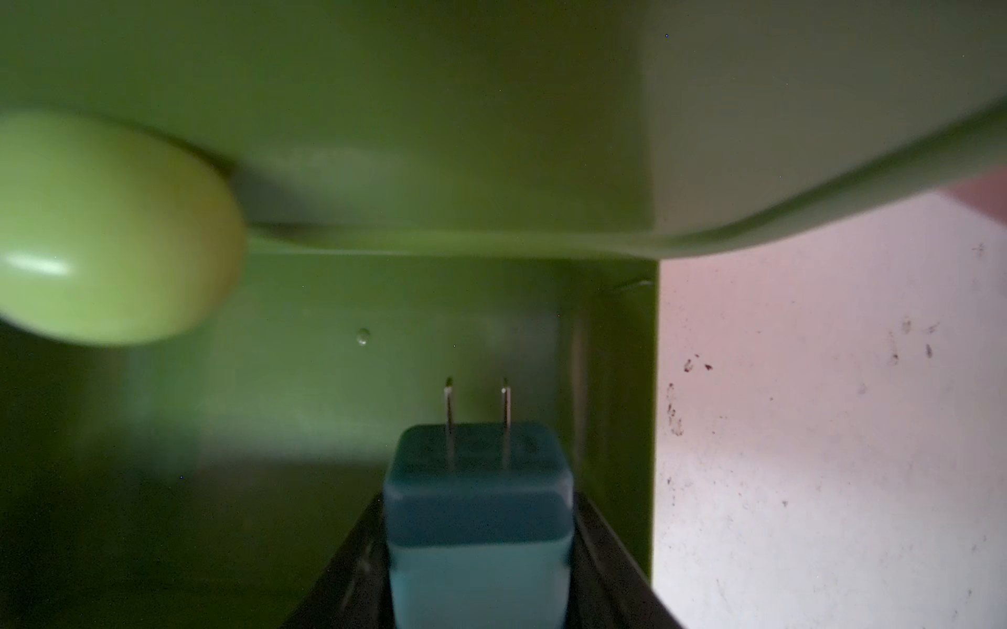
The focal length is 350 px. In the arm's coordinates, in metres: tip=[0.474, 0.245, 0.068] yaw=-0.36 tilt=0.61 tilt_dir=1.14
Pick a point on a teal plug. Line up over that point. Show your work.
Teal plug: at (478, 468)
Going straight down, the gripper lands at: (491, 515)
Offset right in the image ~ -0.004 m
Offset up in the image ~ 0.017 m
Image right, in the arm's axes = (cos(yaw), sin(yaw)) = (cos(-0.36), sin(-0.36)) = (0.936, -0.352)
Image up, in the arm's axes = (-sin(yaw), cos(yaw)) = (0.352, 0.936)
Move = offset right * image right + offset up * image up = -0.004 * (0.936, -0.352) + 0.017 * (0.352, 0.936) = (0.002, 0.017) m
New position = tip + move = (0.474, 0.245) + (0.002, 0.017) = (0.476, 0.262) m
Length of the move = sqrt(0.002**2 + 0.017**2) = 0.017 m
Lined up before the move (within 0.02 m)? 0.017 < 0.02, so yes
